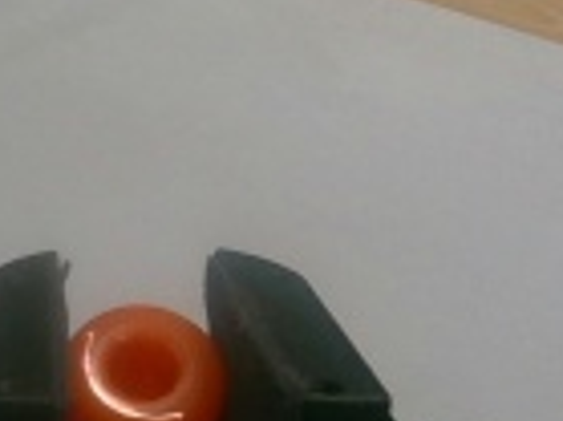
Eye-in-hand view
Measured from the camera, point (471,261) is 28.2 centimetres away.
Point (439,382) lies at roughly 24.1 centimetres from the camera.
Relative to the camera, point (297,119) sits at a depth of 34.4 centimetres.
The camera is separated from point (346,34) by 40.1 centimetres.
